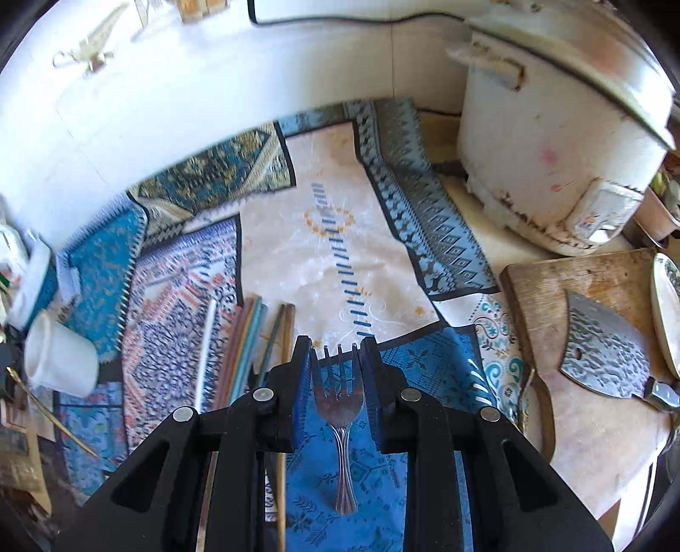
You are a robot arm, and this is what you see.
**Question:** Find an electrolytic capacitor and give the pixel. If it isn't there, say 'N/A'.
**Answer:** N/A

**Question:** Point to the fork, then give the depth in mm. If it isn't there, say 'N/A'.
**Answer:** (338, 403), 106 mm

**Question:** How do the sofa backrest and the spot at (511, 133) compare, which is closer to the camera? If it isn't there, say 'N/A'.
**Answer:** N/A

